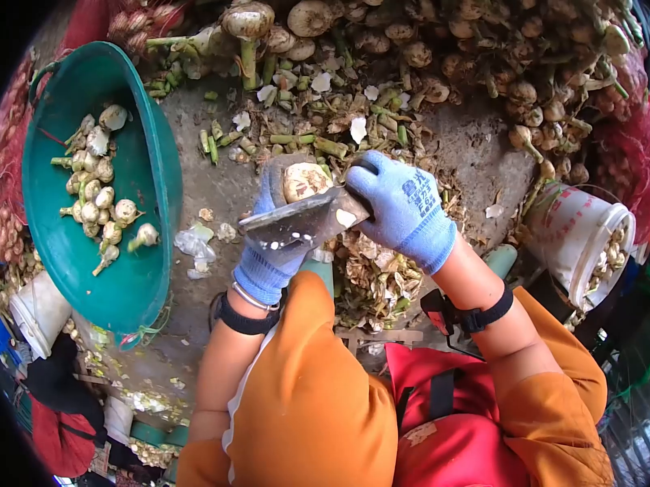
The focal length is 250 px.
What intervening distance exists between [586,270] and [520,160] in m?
0.287

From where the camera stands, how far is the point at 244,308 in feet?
0.799

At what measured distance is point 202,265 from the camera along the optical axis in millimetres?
505

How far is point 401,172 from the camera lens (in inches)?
8.93

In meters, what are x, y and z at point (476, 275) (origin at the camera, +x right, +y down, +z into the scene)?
(0.168, 0.035, 0.238)

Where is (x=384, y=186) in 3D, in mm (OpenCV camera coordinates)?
(54, -53, 220)

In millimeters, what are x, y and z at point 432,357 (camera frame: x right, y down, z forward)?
(175, 191, 355)

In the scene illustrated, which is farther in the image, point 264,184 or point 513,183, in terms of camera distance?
point 513,183

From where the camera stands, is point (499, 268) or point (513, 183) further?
point (499, 268)

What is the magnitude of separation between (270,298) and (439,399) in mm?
251

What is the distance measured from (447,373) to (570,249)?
0.370 m

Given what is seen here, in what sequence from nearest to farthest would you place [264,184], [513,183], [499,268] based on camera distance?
[264,184] < [513,183] < [499,268]

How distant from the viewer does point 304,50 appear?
29.1cm

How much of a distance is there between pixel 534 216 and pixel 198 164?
0.738 metres

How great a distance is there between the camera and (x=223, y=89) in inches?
13.90

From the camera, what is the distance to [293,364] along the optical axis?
19.2 centimetres

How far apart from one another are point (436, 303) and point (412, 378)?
0.134 meters

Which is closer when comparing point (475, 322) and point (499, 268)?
point (475, 322)

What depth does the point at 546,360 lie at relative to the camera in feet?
0.601

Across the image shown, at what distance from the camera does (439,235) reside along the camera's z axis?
0.785 feet

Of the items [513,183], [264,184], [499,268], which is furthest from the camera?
[499,268]

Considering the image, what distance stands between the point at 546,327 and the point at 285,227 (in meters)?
0.478

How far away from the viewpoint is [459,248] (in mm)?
246
